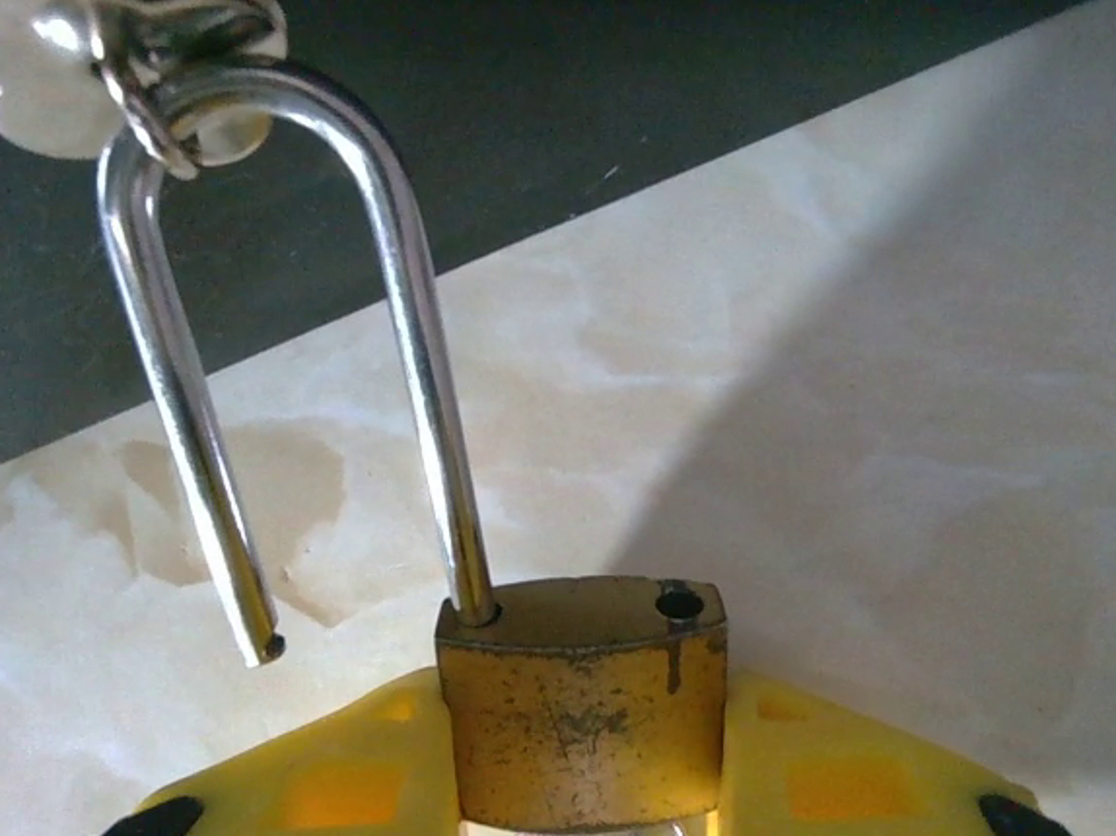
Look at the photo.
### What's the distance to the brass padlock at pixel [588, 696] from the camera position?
7.8 cm

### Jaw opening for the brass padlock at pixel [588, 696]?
3.0 cm

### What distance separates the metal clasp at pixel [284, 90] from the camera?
6.9 cm

